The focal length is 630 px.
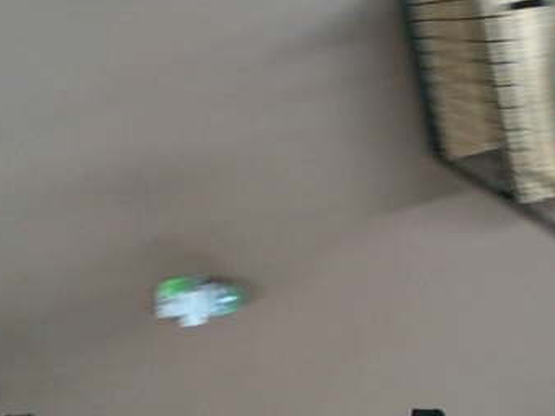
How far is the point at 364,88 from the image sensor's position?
20.76 inches

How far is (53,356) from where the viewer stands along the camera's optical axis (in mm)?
577

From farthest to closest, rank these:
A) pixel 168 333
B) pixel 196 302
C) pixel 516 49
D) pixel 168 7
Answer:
pixel 168 333 > pixel 196 302 > pixel 168 7 > pixel 516 49

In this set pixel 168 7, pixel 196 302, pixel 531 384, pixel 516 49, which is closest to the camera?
pixel 516 49

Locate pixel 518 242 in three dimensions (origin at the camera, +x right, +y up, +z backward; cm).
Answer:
(21.8, -3.1, -57.6)

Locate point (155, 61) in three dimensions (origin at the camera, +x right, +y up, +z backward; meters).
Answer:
(-0.099, 0.120, -0.509)

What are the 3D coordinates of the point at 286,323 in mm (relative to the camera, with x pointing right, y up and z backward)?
(8, -106, -583)

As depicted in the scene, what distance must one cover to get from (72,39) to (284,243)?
0.246m

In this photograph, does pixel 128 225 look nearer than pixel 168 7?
No

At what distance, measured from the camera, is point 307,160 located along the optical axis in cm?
54.1

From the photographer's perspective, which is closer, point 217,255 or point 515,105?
point 515,105

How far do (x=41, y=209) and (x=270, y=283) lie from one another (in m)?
0.208

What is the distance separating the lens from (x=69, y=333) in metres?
0.571

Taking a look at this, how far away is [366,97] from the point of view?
530 mm

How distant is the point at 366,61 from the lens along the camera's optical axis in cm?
52.1

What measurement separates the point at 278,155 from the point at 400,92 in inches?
4.56

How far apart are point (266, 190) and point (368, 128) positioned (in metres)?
0.101

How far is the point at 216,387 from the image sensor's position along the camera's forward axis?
597mm

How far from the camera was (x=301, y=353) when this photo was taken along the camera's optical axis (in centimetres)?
59.3

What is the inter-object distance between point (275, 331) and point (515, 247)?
0.760ft

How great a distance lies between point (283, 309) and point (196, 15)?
26.7 cm

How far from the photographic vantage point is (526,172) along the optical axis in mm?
377

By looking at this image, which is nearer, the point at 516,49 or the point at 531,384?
the point at 516,49
